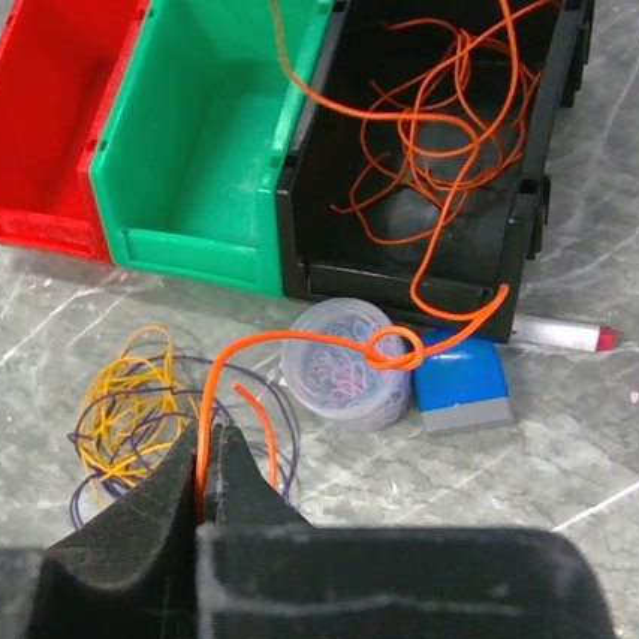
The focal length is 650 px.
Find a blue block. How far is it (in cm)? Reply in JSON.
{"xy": [460, 380], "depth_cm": 32.1}
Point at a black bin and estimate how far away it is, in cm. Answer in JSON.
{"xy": [337, 265], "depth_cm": 33.6}
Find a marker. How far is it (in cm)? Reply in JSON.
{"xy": [539, 329], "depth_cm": 32.5}
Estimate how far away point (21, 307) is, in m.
0.483
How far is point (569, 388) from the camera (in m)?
0.321
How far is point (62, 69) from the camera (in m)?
0.476
